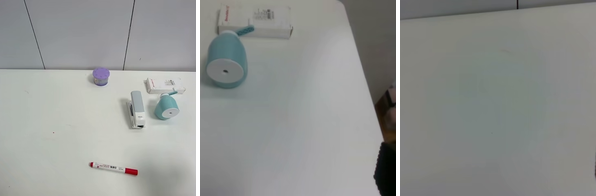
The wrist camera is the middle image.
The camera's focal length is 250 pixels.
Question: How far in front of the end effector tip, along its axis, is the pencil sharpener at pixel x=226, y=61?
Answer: 27.5 cm

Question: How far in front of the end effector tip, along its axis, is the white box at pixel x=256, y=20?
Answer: 44.3 cm

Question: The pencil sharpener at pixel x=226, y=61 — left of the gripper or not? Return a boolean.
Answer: true

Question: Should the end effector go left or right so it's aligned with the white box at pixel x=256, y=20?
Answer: left

